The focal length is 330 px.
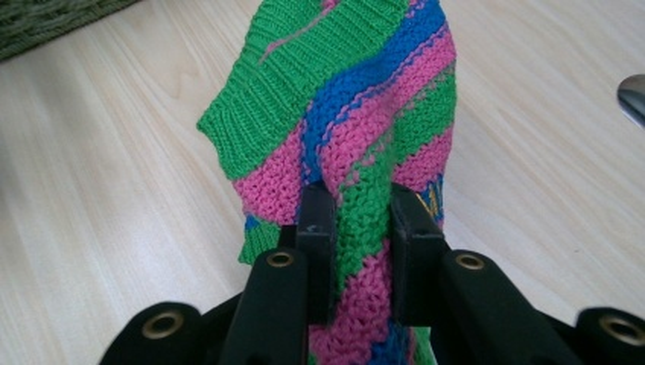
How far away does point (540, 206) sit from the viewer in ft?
0.691

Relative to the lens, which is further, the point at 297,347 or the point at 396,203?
the point at 396,203

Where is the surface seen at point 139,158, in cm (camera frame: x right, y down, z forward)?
(-12.7, -1.6, 22.9)

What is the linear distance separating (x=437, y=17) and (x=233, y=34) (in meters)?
0.198

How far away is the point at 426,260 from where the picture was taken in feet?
0.238

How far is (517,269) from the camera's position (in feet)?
0.647

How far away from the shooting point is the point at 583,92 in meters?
0.239

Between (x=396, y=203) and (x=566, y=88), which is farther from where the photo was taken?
(x=566, y=88)

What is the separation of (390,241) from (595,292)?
0.610 feet

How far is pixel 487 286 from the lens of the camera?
0.061m

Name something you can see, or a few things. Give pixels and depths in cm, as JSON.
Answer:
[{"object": "ribbed yarn", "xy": [358, 152], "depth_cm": 8.5}]

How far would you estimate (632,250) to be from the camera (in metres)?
0.200

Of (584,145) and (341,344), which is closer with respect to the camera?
(341,344)

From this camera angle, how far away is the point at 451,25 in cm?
26.1

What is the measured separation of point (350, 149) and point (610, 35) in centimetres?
29.6

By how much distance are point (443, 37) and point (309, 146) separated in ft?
0.202

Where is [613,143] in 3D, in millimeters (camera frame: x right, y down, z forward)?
(200, -26, 224)

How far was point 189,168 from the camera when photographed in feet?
0.740
